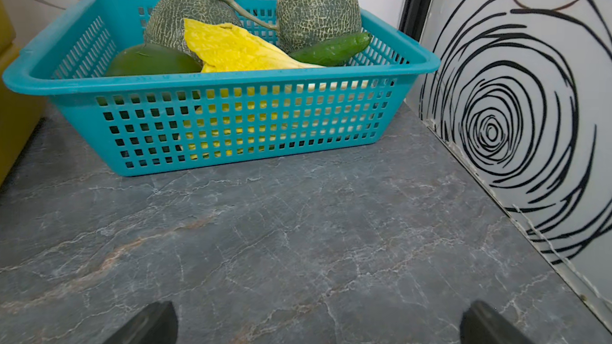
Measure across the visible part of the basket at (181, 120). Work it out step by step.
True size ≈ 31.1 cm
Opposite edges: (6, 84), (411, 84)
Size in pixels = 411 - 6 = 405 px
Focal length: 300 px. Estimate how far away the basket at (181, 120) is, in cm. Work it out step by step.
Depth = focal length × true size / size in pixels = 300 × 31.1 / 405 = 23.0 cm
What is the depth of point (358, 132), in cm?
33.3
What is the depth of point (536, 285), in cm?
23.5
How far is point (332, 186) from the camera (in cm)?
29.9
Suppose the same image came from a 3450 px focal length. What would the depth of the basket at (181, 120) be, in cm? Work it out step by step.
Depth = focal length × true size / size in pixels = 3450 × 31.1 / 405 = 264.9 cm
